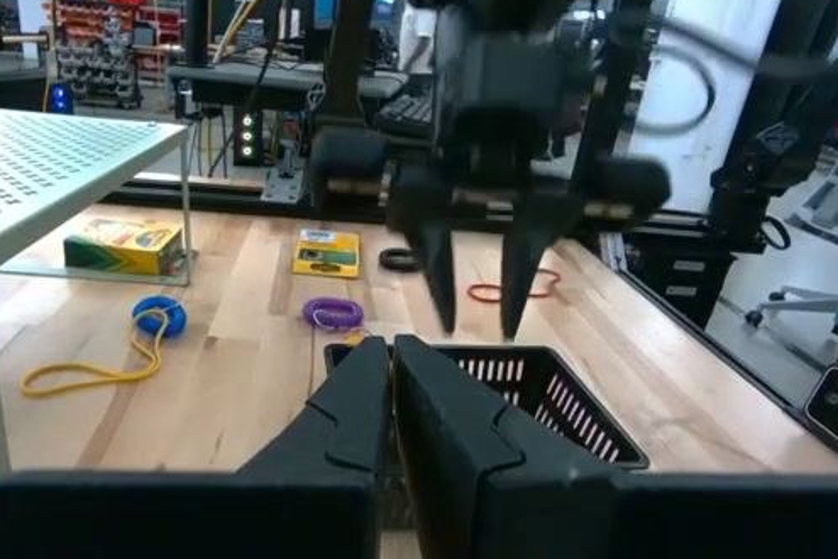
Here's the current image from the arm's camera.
is the purple coil sitting to the right of the fingers?
(a) No (b) Yes
a
Horizontal direction for moving the basket near 527,373 to the purple coil? (left/right)
(a) right (b) left
b
Hey, if I want the gripper to keep clear of the basket near 527,373, should it head down or up in the picture?
(a) down (b) up
b
